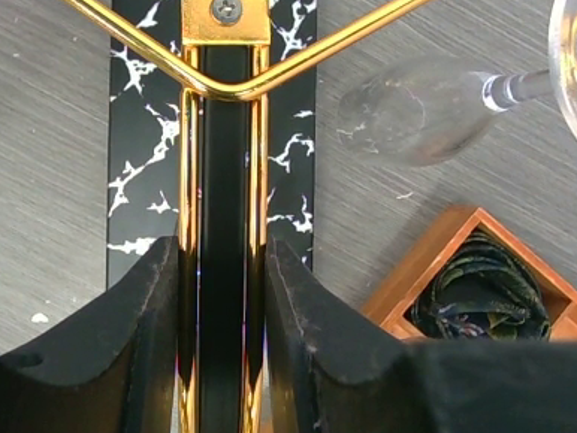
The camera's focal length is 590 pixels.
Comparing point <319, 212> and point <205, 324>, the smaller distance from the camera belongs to point <205, 324>.
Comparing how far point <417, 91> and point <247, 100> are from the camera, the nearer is point <247, 100>.
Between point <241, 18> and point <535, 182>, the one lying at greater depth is point <535, 182>.
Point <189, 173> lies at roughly 13.3 centimeters from the camera.
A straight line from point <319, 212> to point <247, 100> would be 29.6 centimeters long.
